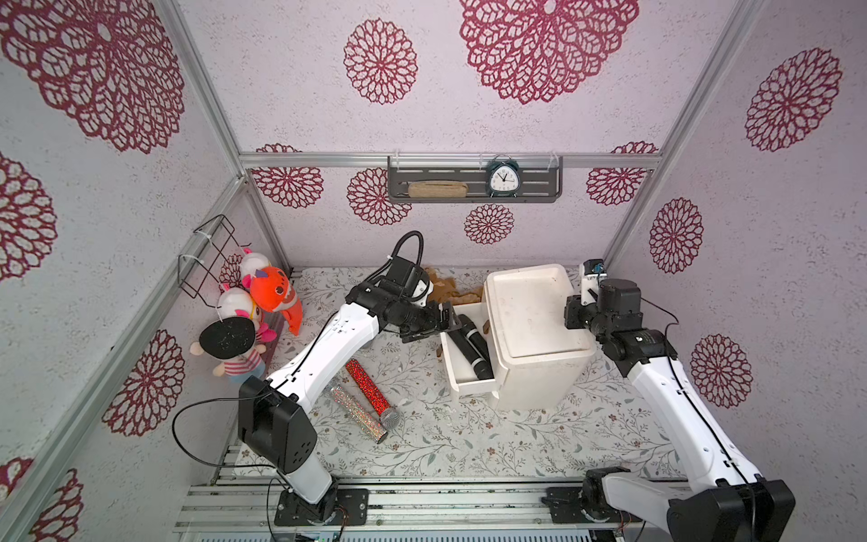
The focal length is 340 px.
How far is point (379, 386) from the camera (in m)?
0.951
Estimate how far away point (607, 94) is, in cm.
83.7
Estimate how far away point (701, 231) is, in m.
0.848
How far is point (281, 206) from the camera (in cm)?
107.3
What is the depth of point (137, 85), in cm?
64.0
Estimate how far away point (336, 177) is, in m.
1.003
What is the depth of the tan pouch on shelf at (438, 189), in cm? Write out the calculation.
True span: about 16.6 cm
Endpoints: (407, 189), (468, 189)
Span in the image = 468 - 407 = 61 px
Distance = focal length * true span / span in the image = 340 * 16.6 / 61 = 92.5 cm
